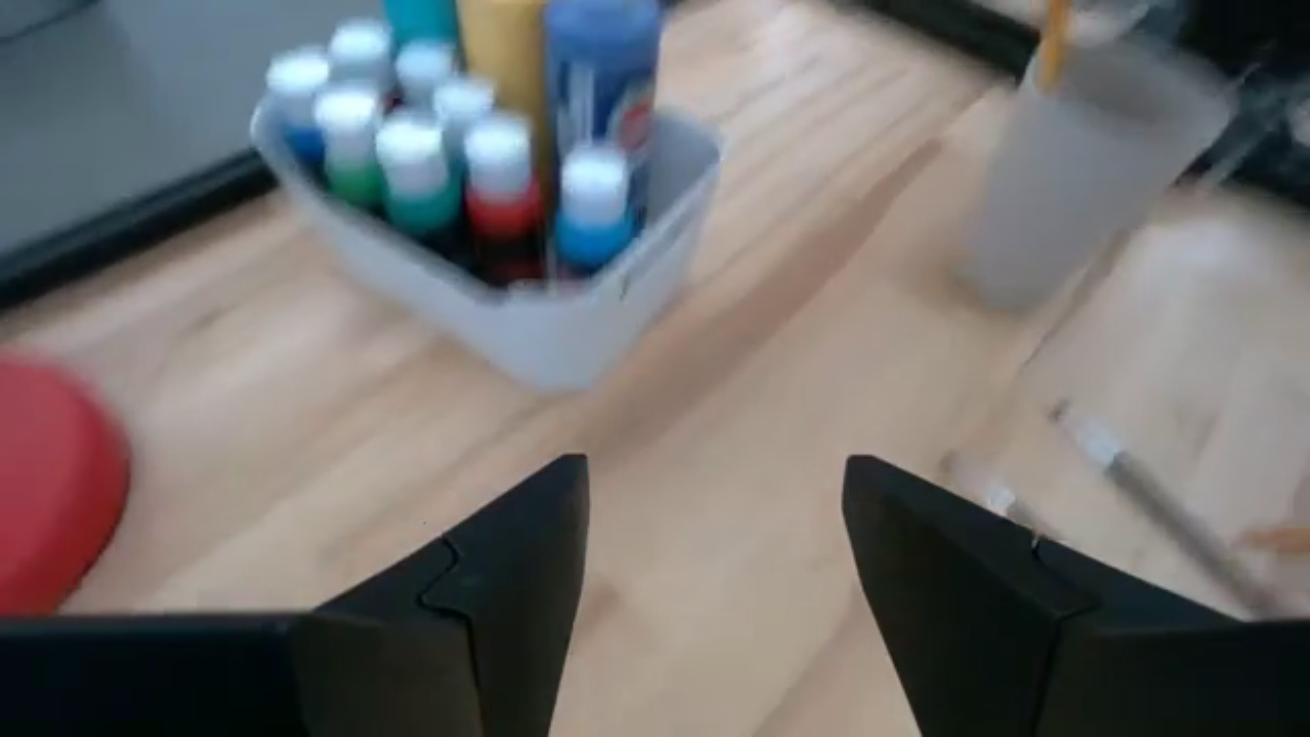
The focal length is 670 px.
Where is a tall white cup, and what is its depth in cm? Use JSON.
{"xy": [1102, 140], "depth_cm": 27.4}
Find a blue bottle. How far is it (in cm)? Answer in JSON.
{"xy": [602, 31], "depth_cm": 25.9}
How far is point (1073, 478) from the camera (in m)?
0.321
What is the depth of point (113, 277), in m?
0.340
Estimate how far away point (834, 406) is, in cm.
33.3
